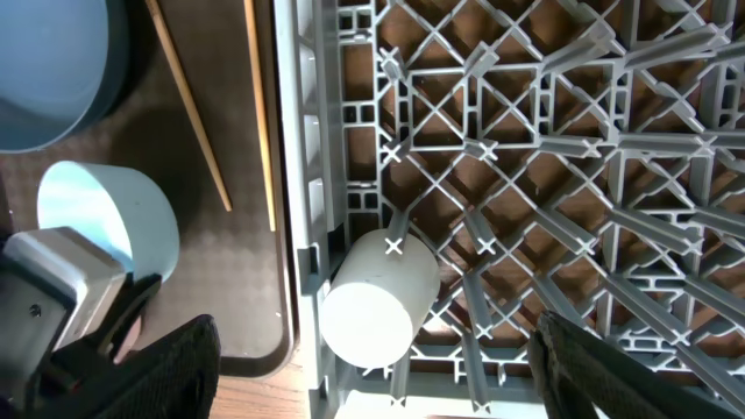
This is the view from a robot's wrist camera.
Prompt: Which side of centre, right or left, is the only one the small light blue bowl at (107, 219) is present in?
Response: left

Prompt: Viewed in portrait after a clockwise quarter-turn, does the small light blue bowl at (107, 219) lie toward the top or bottom?
Response: top

